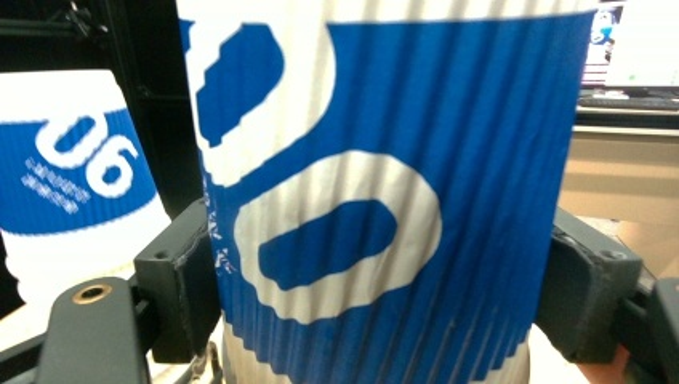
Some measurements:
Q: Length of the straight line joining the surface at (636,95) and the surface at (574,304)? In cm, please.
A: Looks like 193.9cm.
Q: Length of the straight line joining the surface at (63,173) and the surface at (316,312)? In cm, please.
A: Looks like 16.5cm.
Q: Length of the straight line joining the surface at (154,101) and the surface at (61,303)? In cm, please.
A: Looks like 145.6cm.
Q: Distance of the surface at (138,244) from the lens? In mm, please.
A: 184mm or so.
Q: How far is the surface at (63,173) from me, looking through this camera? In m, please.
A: Maybe 0.158m.
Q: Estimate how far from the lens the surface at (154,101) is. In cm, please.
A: The surface at (154,101) sits about 131.0cm away.
